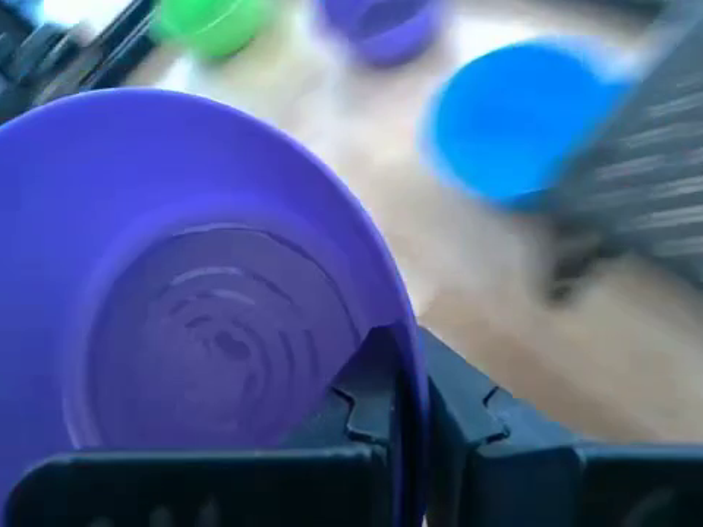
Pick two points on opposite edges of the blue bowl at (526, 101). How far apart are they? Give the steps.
Physical span ~ 11.0 cm
Edges: (463, 183), (564, 49)
Span in pixels = sqrt((564 - 463)**2 + (183 - 49)**2) = 168 px
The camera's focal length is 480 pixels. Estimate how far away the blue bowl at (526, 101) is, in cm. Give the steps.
Depth = focal length * physical span / span in pixels = 480 * 11.0 / 168 = 31.4 cm
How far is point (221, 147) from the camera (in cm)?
11.8
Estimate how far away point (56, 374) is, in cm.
14.2
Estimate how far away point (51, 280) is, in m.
0.14
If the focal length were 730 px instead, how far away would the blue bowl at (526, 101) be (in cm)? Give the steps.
Depth = focal length * physical span / span in pixels = 730 * 11.0 / 168 = 47.8 cm
